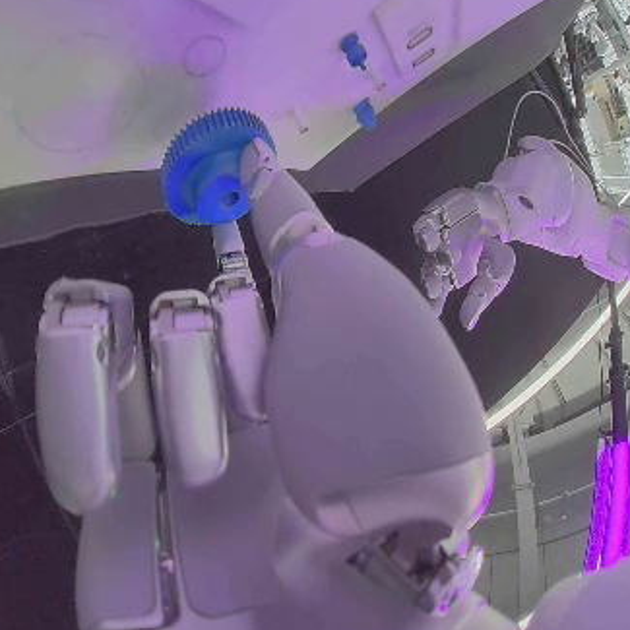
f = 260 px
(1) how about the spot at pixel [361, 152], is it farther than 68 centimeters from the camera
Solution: no
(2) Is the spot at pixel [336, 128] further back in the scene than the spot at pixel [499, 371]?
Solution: no
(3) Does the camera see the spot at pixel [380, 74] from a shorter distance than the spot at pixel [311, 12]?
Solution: no
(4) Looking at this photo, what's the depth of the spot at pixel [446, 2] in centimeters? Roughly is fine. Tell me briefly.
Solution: Approximately 12 centimeters.
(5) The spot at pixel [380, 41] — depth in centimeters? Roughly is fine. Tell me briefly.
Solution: Estimated at 15 centimeters.
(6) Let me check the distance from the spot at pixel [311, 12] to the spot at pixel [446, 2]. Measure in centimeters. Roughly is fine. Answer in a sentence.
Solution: The distance is about 11 centimeters.
